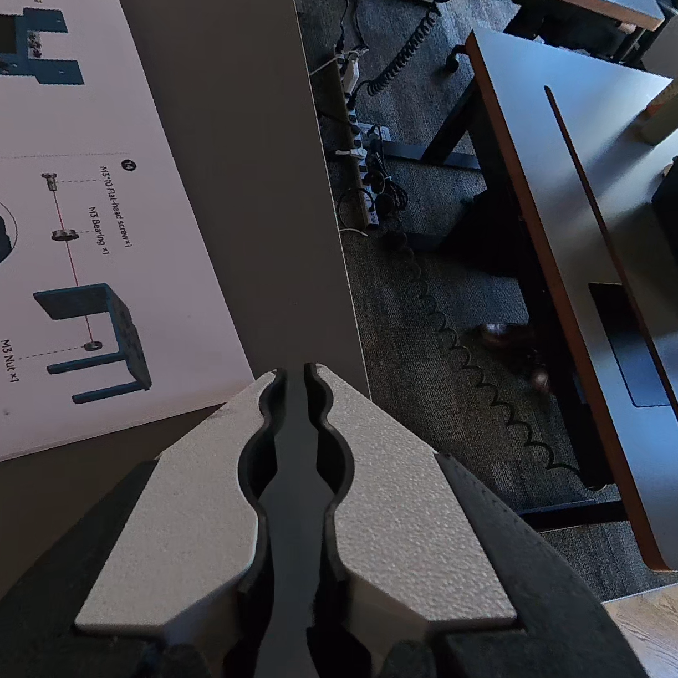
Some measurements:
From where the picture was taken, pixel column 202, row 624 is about 5.9 cm away.
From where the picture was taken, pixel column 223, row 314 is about 16.1 cm away.
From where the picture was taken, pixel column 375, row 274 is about 162.9 cm away.
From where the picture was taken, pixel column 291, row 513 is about 13.8 cm away.
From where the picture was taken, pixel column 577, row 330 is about 87.1 cm away.
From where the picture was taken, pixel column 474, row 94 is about 176.7 cm away.
